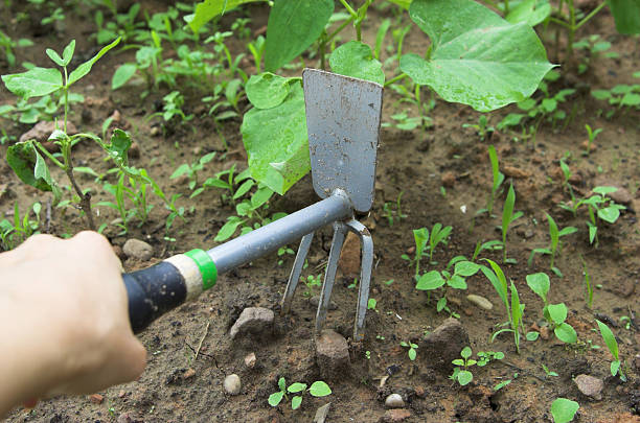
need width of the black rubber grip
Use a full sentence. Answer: The breadth of the black rubber grip is about 36 mm.
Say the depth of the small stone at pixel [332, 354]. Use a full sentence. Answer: The small stone at pixel [332, 354] appears at a camera distance of 714 mm.
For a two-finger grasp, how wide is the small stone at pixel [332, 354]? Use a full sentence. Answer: The real width of the small stone at pixel [332, 354] is roughly 26 mm.
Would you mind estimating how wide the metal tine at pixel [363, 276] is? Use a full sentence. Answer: Edge to edge, the metal tine at pixel [363, 276] spans 8 mm.
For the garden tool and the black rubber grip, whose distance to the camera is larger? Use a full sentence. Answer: From the camera's viewpoint, the farther of the garden tool and the black rubber grip is the garden tool.
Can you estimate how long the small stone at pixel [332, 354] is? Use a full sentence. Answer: The actual length of the small stone at pixel [332, 354] is close to 40 mm.
